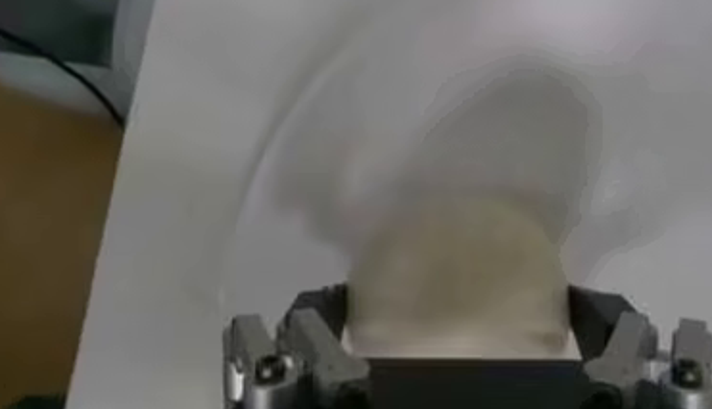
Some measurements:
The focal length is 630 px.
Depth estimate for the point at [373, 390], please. 6.2 inches
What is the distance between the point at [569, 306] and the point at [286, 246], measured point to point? 4.4 inches
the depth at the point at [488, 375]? 6.3 inches
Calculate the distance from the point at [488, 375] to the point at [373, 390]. 1.1 inches
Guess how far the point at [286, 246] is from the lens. 10.1 inches
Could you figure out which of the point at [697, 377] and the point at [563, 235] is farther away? the point at [563, 235]
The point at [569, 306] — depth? 8.6 inches
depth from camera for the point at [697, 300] 9.5 inches
